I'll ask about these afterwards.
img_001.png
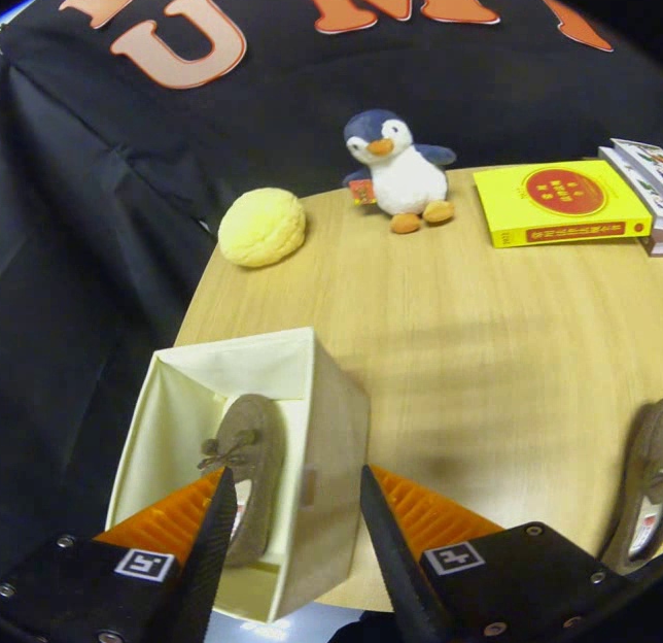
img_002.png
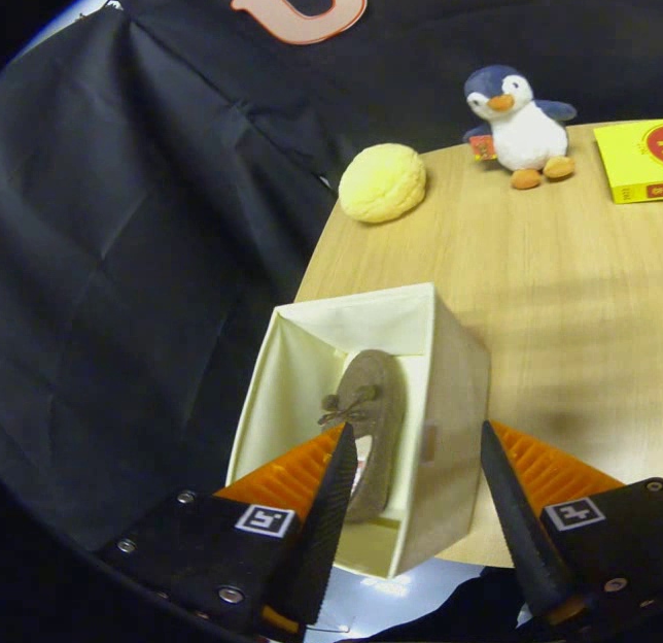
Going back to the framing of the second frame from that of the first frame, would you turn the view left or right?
Left.
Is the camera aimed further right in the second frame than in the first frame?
No.
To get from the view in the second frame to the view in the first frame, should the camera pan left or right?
Right.
